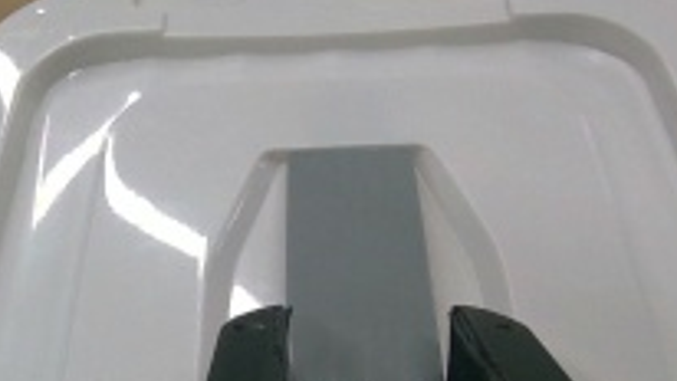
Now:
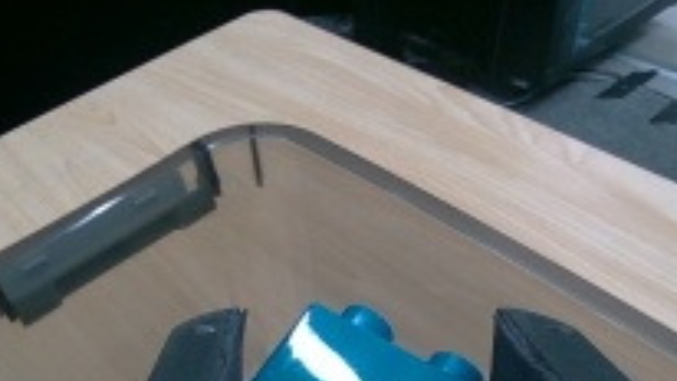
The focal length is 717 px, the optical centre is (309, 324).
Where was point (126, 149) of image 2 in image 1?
out of view
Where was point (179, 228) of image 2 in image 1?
out of view
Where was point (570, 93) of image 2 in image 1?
hidden
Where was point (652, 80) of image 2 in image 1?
hidden
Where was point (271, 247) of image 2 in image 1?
out of view
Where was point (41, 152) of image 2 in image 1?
out of view
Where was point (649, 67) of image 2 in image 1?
hidden
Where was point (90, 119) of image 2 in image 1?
out of view
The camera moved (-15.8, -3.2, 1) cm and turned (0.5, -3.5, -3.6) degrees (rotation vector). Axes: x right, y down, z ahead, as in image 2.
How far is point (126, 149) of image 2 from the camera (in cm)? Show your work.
Same point in image 1: out of view, so can't triangulate
Depth by eye ≈ 51.0 cm
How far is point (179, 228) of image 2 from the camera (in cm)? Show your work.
Same point in image 1: out of view, so can't triangulate
Depth by eye ≈ 29.0 cm
